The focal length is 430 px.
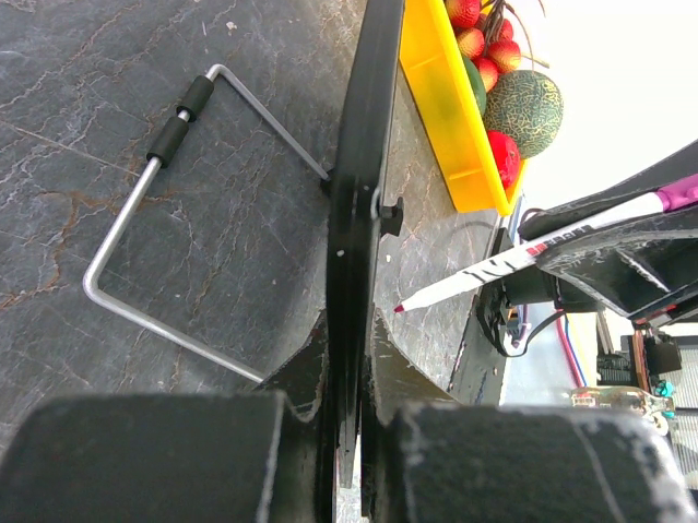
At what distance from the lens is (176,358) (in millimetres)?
194

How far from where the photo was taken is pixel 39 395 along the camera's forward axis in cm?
15.1

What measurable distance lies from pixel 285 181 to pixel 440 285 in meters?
0.126

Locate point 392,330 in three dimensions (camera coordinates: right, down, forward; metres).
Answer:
(0.036, 0.056, 0.350)

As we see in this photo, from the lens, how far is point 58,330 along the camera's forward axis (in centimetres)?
15.9

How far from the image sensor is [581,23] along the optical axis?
61.9cm

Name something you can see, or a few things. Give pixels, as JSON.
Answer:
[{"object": "bent metal wire stand", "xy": [127, 216]}]

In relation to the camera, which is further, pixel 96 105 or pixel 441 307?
pixel 441 307

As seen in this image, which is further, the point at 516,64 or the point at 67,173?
the point at 516,64

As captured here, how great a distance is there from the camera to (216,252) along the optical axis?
222mm

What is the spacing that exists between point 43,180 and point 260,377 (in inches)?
5.29

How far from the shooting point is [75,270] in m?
0.167

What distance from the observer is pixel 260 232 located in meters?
0.249

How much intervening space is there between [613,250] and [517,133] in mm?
374

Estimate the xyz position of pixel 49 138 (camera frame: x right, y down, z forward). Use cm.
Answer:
(-11.7, -4.8, 16.7)

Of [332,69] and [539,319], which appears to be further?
[539,319]

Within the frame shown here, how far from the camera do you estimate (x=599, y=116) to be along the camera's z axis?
27.26 inches
